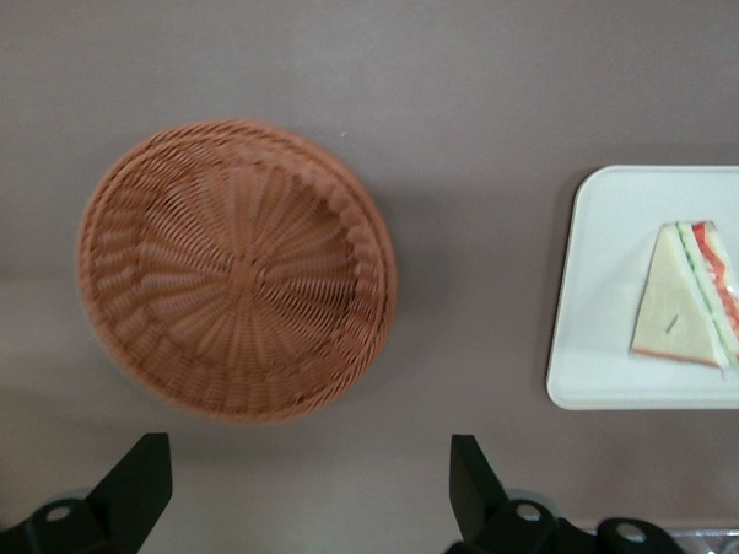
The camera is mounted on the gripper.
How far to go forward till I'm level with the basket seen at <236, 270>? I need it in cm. 32.6 centimetres
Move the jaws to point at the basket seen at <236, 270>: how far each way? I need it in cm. left by 10.0 centimetres, then up by 1.7 centimetres
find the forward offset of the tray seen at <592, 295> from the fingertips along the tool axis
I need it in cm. 33.6 centimetres
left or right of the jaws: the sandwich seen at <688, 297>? right
